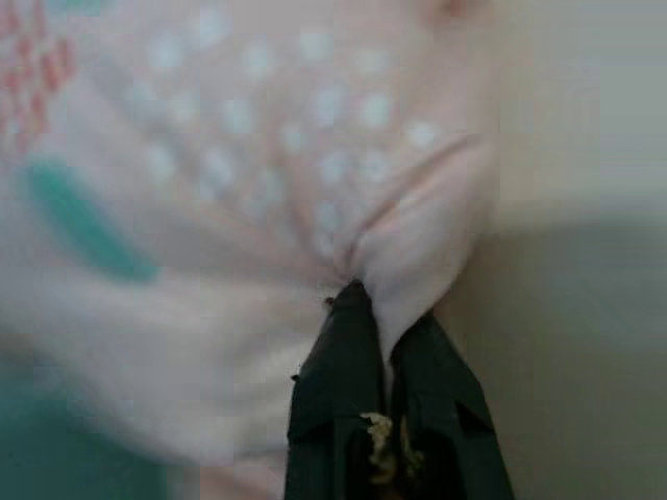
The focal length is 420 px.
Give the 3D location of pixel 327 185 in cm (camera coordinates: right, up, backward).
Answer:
(-0.1, 1.1, -7.7)

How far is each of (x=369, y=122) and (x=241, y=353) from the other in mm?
59

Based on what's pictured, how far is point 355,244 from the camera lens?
7.5cm

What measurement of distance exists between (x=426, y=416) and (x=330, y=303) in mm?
34

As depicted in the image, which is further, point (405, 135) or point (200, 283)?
point (200, 283)

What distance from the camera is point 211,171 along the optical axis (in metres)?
0.087

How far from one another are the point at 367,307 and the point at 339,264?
0.45 inches

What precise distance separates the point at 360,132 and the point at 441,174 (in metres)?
0.016

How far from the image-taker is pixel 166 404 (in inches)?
4.02

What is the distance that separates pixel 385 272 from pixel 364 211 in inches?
0.43

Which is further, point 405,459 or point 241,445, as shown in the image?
point 241,445

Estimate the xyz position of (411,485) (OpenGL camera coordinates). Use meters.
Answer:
(0.012, -0.037, -0.064)

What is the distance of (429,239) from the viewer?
2.73 inches

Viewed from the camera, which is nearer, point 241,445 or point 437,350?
point 437,350

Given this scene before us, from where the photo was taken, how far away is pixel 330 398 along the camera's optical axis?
0.064m

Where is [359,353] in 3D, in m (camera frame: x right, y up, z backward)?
(0.004, -0.018, -0.070)

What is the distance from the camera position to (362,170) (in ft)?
0.236

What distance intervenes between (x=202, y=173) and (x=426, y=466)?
6.8cm

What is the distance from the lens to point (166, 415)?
103 millimetres

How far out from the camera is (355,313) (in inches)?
2.87

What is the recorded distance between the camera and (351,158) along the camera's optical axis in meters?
0.073
